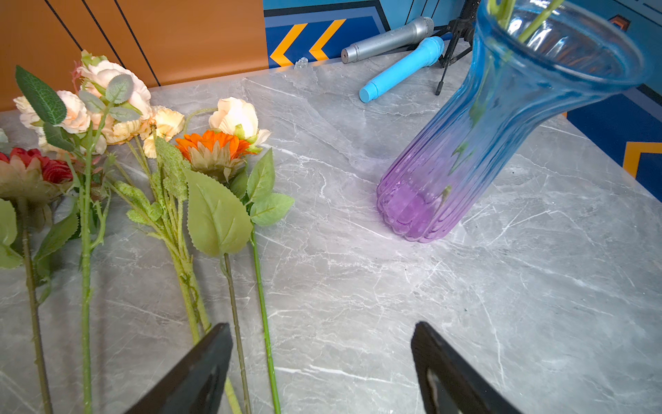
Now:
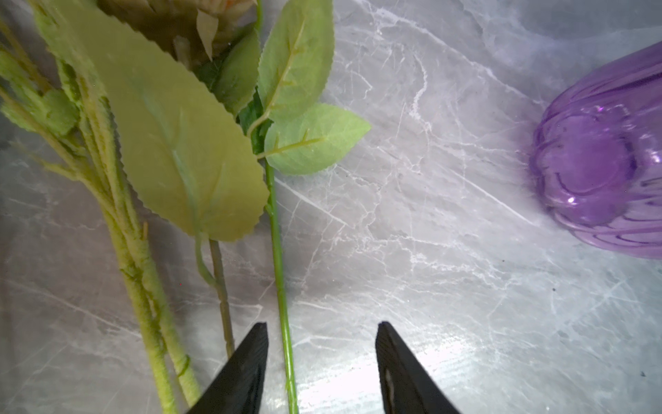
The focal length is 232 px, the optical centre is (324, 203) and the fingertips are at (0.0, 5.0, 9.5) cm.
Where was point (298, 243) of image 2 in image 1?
[268, 262]
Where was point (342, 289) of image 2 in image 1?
[293, 283]
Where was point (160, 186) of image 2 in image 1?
[203, 234]
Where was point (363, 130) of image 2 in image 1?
[292, 201]
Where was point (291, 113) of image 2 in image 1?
[261, 198]
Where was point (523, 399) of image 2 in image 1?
[402, 333]
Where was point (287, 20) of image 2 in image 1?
[258, 167]
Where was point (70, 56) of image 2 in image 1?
[170, 188]
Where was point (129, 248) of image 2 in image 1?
[183, 267]
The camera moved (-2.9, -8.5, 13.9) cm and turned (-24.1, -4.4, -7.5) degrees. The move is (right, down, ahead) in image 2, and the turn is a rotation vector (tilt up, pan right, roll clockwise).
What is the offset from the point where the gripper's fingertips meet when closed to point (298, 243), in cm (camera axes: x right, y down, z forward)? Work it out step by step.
In image 1: (268, 262)
Lens distortion: small
Corrected for the turn = (268, 262) rotated by (24.1, 4.4, 7.5) degrees = (287, 156)
Disparity in y = 156 − 243 = -87 px
Pixels from centre = 156 − 203 = -47 px
Depth = (focal length × move down − pixels from centre × move ahead) ÷ disparity = (232 × (-8.5) − (-47) × 13.9) ÷ (-87) = (-1972 − (-653.3)) ÷ (-87) = -1318.7 ÷ (-87) = 15.2 cm
Right of the camera = (x − centre x) × depth ÷ focal length = (298 − 324) × 15.2 ÷ 232 = -1.7 cm
Down from the camera = (y − centre y) × depth ÷ focal length = (243 − 203) × 15.2 ÷ 232 = 2.6 cm
Offset = (right, down, depth) − fingertips = (-1.7, 2.6, 15.2) − (0.0, 5.0, 9.5) = (-1.7, -2.4, 5.7) cm
Between the fingers? no
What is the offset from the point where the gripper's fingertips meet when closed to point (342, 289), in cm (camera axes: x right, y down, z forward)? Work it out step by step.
In image 1: (293, 283)
Lens distortion: small
Corrected for the turn = (293, 283) rotated by (24.1, 4.4, 7.5) degrees = (309, 179)
Disparity in y = 179 − 289 = -110 px
Pixels from centre = 179 − 203 = -24 px
Depth = (focal length × move down − pixels from centre × move ahead) ÷ disparity = (232 × (-8.5) − (-24) × 13.9) ÷ (-110) = (-1972 − (-333.6)) ÷ (-110) = -1638.4 ÷ (-110) = 14.9 cm
Right of the camera ≈ 1.2 cm
Down from the camera ≈ 5.2 cm
Offset = (right, down, depth) − fingertips = (1.2, 5.2, 14.9) − (0.0, 5.0, 9.5) = (1.2, 0.2, 5.4) cm
Between the fingers? no
